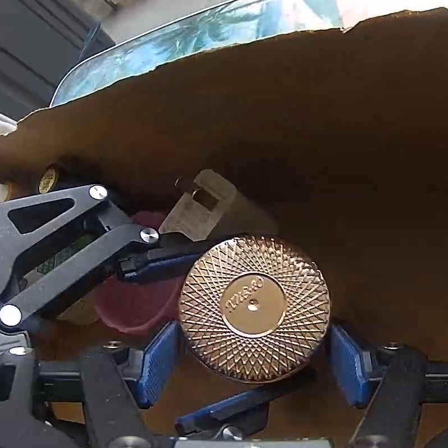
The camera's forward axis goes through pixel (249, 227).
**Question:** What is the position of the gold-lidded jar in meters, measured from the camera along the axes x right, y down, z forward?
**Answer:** (0.001, 0.025, 0.135)

